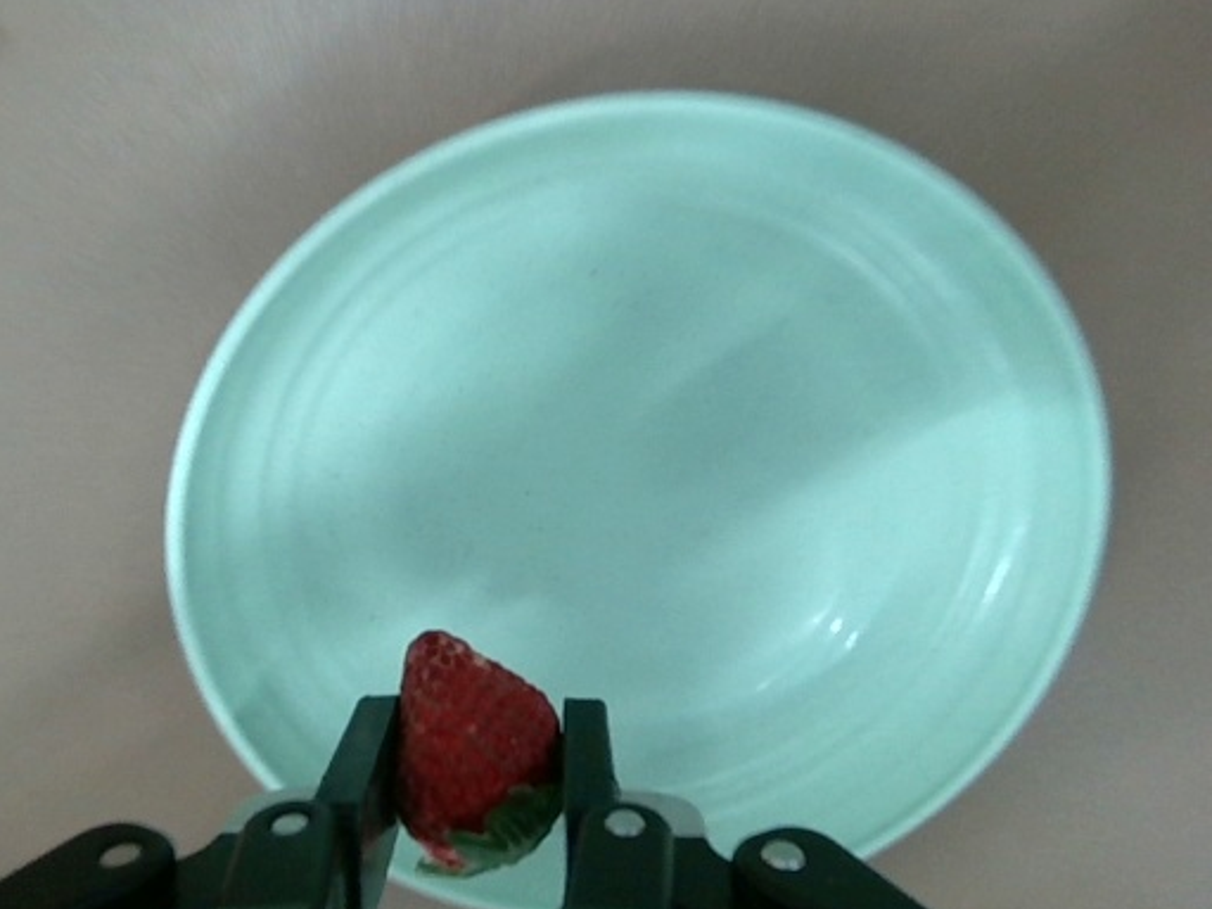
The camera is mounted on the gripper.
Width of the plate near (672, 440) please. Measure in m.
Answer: about 0.188 metres
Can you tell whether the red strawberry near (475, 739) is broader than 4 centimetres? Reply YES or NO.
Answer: NO
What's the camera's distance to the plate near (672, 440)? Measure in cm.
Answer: about 20.7 centimetres
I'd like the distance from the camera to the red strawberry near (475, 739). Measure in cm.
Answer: about 14.1 centimetres
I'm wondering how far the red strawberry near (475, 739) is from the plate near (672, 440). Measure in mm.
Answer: about 89 millimetres
